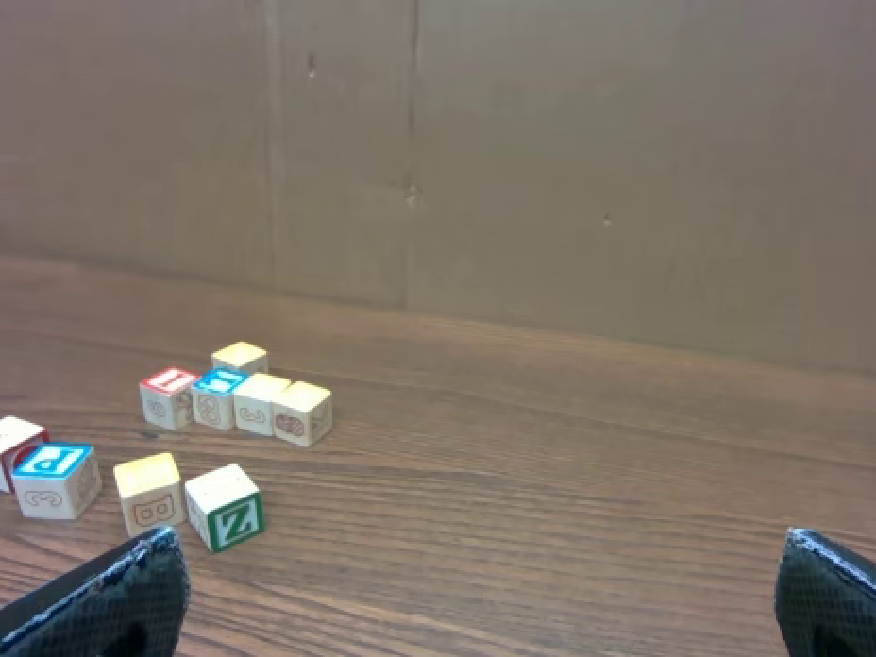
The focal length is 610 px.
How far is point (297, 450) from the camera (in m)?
0.42
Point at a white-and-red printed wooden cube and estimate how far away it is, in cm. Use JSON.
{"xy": [167, 397], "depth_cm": 41.5}
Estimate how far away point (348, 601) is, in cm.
30.8
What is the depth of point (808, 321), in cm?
58.6
